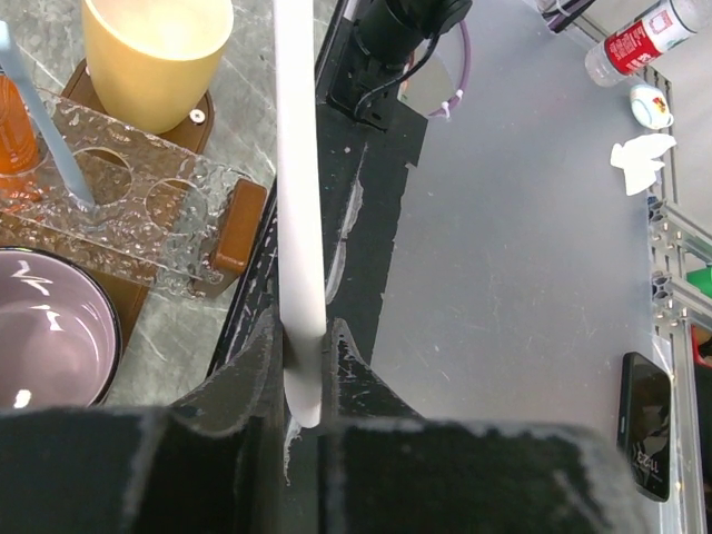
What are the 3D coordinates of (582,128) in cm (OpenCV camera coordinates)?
(31.1, -19.1, 67.3)

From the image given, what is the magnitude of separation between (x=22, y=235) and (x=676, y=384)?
70.0 centimetres

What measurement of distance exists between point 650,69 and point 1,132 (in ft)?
3.134

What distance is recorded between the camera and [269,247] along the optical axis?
393mm

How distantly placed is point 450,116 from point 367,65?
0.116 metres

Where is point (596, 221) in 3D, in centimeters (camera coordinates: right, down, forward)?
(30.7, -5.8, 62.6)

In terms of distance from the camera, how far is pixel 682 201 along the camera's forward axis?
76.8 centimetres

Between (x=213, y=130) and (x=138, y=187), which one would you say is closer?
(x=138, y=187)

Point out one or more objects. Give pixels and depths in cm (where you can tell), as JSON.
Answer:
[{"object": "clear textured rack", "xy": [140, 189]}, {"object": "yellow cup", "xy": [157, 45]}, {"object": "grey-blue toothbrush", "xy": [29, 100], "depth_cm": 17.3}]

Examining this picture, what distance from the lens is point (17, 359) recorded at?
25.8 centimetres

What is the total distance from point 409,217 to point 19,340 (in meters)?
0.334

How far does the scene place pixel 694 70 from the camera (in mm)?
858

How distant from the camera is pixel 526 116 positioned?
0.618 meters

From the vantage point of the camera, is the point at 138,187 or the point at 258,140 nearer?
the point at 138,187

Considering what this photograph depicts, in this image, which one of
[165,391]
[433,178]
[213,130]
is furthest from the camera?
[433,178]

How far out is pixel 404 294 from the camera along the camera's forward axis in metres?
0.443

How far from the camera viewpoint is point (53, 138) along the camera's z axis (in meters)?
0.206

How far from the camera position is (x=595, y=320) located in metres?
0.570
